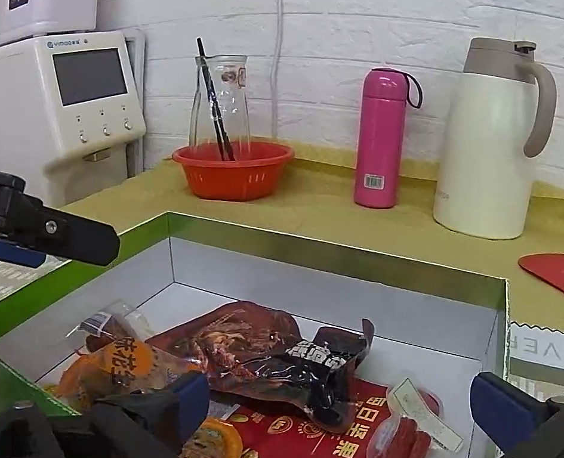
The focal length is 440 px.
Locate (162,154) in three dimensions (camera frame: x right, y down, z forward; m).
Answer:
(-0.245, -0.152, 0.876)

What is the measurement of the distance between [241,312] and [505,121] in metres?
0.390

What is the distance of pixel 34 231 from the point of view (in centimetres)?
15.9

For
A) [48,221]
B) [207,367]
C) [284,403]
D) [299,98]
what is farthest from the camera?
[299,98]

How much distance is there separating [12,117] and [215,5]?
0.420m

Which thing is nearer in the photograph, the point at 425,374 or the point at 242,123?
the point at 425,374

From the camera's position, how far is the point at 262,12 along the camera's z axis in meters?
0.698

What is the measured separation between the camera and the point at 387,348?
0.307m

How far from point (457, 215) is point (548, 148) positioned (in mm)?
195

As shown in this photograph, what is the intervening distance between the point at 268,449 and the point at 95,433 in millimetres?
149

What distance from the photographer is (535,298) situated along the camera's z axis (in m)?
0.381

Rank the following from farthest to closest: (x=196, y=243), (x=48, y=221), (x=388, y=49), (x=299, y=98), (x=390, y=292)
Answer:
(x=299, y=98) > (x=388, y=49) > (x=196, y=243) > (x=390, y=292) > (x=48, y=221)

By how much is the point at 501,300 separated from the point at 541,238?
34.5 cm

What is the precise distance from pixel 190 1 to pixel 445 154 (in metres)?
0.542

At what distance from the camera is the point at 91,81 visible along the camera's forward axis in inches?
28.50

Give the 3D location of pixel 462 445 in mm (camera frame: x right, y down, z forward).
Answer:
(100, 122, 215)

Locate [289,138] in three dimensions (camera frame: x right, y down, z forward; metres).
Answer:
(0.011, -0.153, 0.748)

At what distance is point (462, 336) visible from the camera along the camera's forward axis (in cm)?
28.8

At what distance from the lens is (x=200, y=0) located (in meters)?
0.736

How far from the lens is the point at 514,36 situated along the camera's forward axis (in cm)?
54.1

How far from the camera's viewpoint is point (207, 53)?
764mm

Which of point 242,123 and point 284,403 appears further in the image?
point 242,123

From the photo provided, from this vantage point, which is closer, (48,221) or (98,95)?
(48,221)
